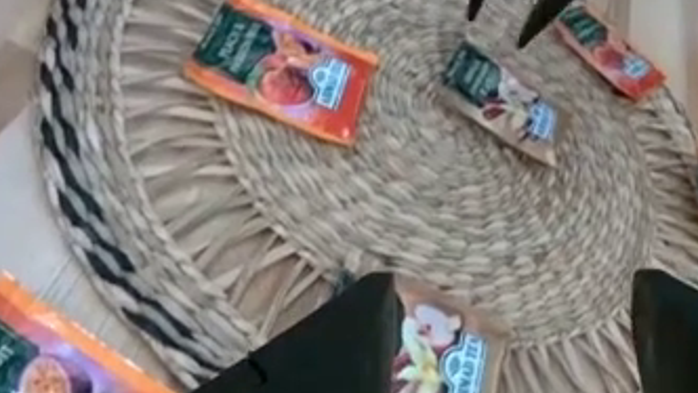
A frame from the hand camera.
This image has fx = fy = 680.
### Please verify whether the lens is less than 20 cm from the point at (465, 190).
no

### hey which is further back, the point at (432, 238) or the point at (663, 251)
the point at (663, 251)

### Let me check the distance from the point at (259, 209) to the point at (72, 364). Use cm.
8.6 cm

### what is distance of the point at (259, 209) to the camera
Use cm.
27.3 cm

